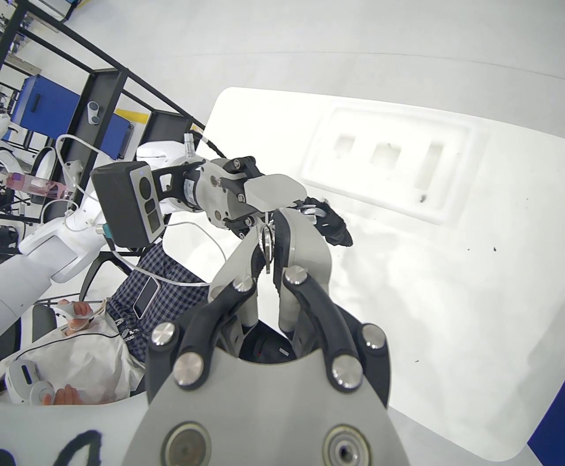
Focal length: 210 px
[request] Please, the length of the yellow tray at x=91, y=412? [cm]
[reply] no yellow tray in view
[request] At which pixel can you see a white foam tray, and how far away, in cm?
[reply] x=388, y=155, 43.4 cm
